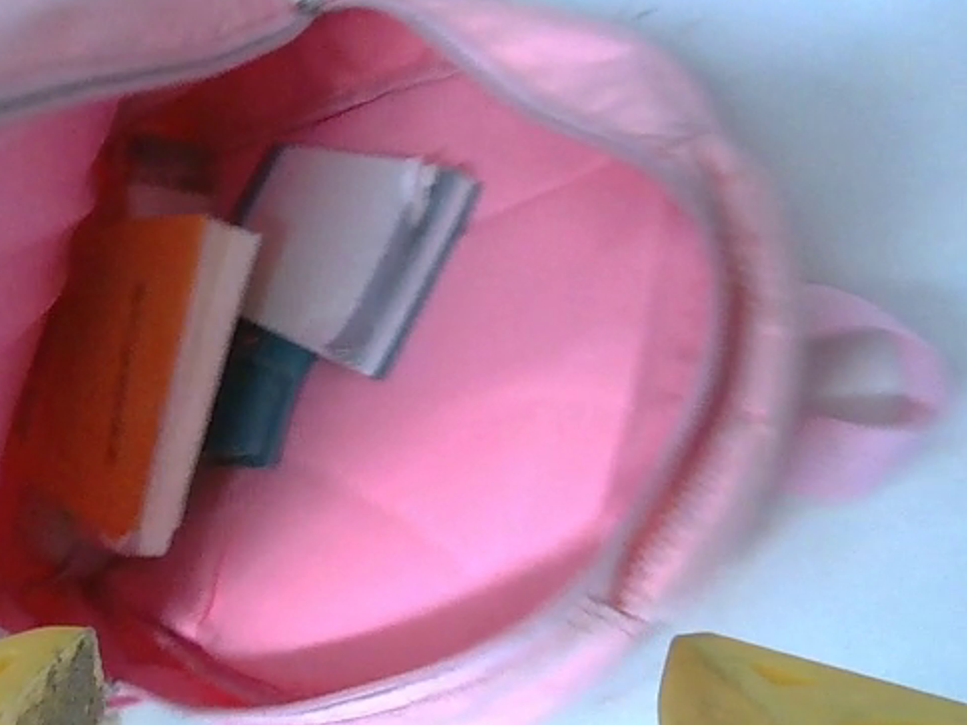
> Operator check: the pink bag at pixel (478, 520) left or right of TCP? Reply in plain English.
Relative to the gripper, the pink bag at pixel (478, 520) is on the right.
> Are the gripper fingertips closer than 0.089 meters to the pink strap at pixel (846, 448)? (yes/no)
no
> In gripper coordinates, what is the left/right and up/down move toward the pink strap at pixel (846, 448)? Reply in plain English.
To center the pink strap at pixel (846, 448) on the tool axis, the gripper moves 5.4 inches right and 1.8 inches down.
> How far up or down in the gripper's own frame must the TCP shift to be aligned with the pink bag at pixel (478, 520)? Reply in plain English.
The gripper's vertical error to the pink bag at pixel (478, 520), expressed in its own frame, is 4.0 inches down.
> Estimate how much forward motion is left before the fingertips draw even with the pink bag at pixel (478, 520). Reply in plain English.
The approach-axis offset between the TCP and the pink bag at pixel (478, 520) is 6.7 inches.
